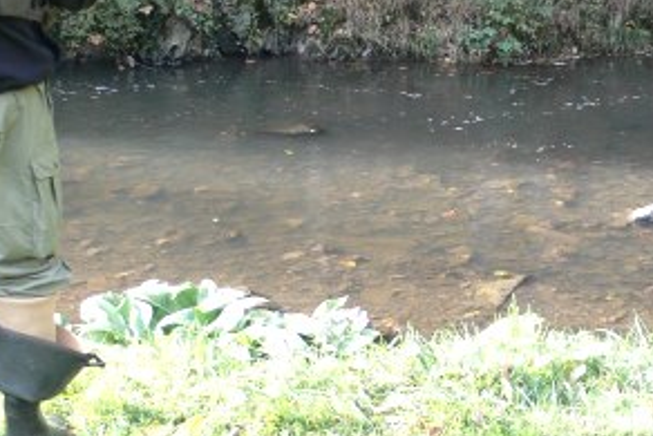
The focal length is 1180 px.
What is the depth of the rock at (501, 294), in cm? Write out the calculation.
Edge pixels: (475, 286), (528, 280)
Physical span ≈ 29.0 cm
Span in the image = √((528 - 475)² + (286 - 280)²) = 53 px
Depth = focal length · physical span / span in the image = 1180 · 29.0 / 53 = 645.7 cm
